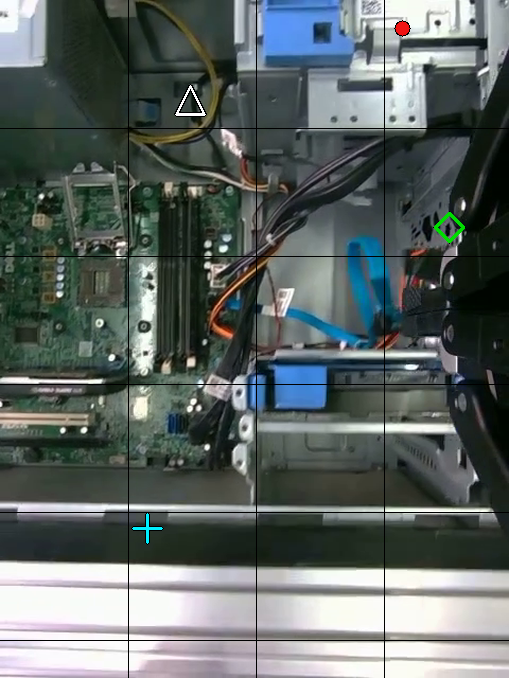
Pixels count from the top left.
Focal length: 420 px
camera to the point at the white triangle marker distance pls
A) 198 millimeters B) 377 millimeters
B
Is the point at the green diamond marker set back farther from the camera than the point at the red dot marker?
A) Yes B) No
A
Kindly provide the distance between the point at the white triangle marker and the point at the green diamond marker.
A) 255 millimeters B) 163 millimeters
A
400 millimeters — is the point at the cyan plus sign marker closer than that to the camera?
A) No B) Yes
B
